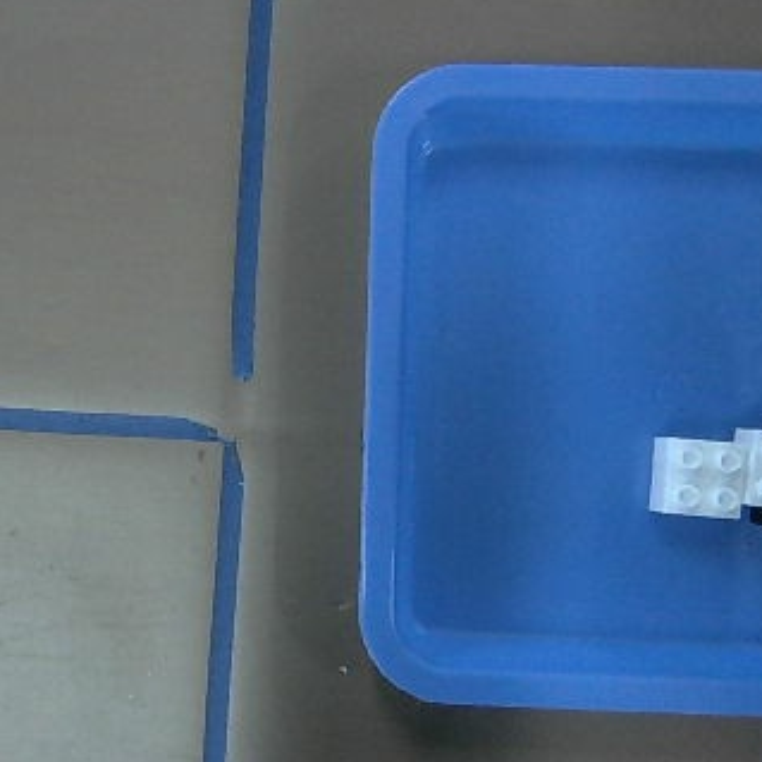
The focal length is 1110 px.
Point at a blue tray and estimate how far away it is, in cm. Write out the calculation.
Pixel: (624, 259)
Endpoints: (673, 710), (688, 70)
Span in pixels = sqrt((688 - 673)^2 + (710 - 70)^2) = 640 px
Physical span: about 26.4 cm
Distance = focal length * physical span / span in pixels = 1110 * 26.4 / 640 = 45.8 cm
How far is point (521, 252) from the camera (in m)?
0.489
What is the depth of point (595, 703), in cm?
45.7
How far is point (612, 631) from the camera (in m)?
0.487
